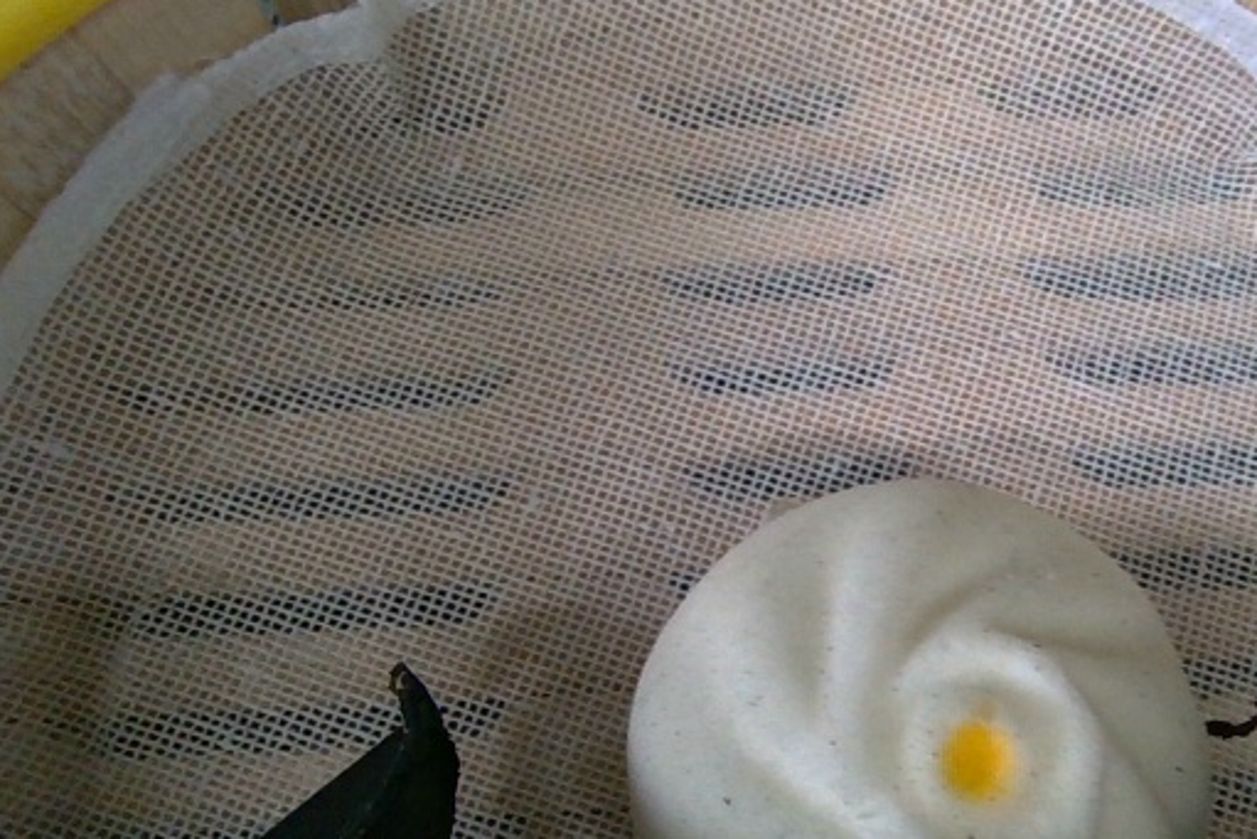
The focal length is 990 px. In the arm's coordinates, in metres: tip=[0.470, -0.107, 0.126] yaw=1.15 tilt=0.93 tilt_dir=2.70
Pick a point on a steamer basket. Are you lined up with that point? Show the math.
Steamer basket: pixel (424, 316)
Where the gripper would land if lowered vertically: (849, 735)
Offset right in the image ≈ -0.052 m
Offset up in the image ≈ 0.052 m
Image right, in the arm's axes = (cos(yaw), sin(yaw)) = (cos(1.15), sin(1.15)) = (0.408, 0.913)
Image up, in the arm's axes = (-sin(yaw), cos(yaw)) = (-0.913, 0.408)
Move = offset right × image right + offset up × image up = -0.052 × (0.408, 0.913) + 0.052 × (-0.913, 0.408) = (-0.069, -0.026) m
New position = tip + move = (0.470, -0.107) + (-0.069, -0.026) = (0.401, -0.133) m
Distance to move = √((-0.069)² + (-0.026)²) = 0.074 m
Lined up (within 0.02 m)? 0.074 ≥ 0.02, so no
